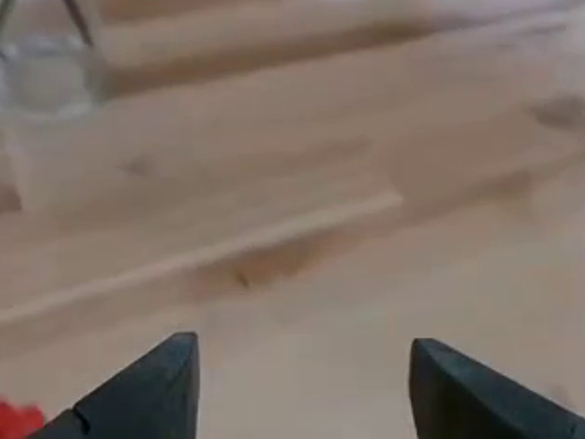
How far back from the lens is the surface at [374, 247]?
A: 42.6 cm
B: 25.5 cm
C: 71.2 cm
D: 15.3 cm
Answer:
B
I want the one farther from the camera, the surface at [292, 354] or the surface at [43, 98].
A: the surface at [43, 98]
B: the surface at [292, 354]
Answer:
A
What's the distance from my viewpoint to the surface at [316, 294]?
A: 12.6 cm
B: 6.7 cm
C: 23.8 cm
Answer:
C
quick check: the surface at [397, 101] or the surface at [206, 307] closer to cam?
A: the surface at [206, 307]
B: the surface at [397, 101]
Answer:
A
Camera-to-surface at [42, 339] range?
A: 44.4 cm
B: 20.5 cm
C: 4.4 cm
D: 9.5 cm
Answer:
B
